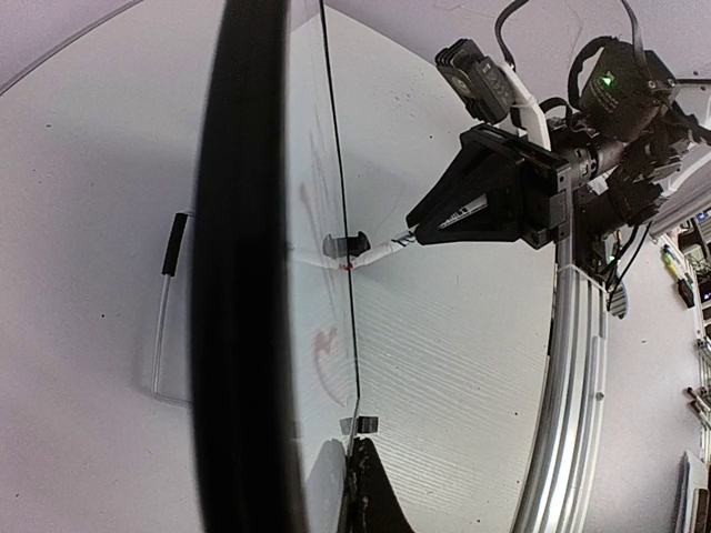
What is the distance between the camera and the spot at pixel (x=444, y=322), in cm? About 35.9 centimeters from the camera.
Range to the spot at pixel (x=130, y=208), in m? Approximately 0.292 meters.
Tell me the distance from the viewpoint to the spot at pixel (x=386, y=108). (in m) Looks like 0.468 meters.
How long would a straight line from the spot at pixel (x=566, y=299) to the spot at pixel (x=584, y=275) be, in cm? It's about 6.5 centimeters.
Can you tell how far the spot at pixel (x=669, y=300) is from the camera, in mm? The depth is 576 millimeters.
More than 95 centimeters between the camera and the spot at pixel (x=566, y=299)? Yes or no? No
